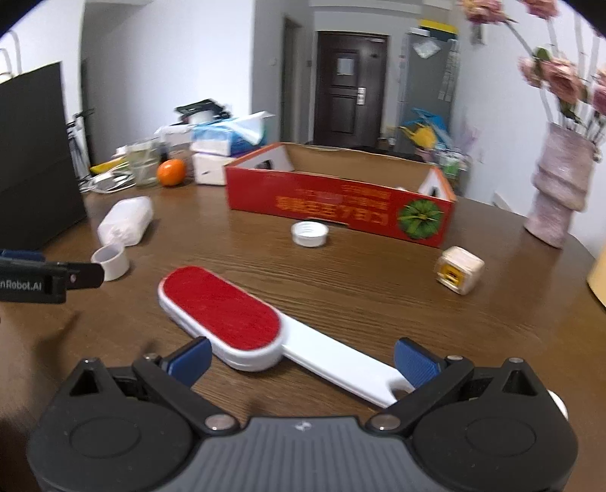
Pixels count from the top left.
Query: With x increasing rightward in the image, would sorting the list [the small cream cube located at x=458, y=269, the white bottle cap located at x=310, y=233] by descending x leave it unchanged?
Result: yes
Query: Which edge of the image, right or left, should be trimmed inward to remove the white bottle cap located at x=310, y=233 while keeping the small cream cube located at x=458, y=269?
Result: left
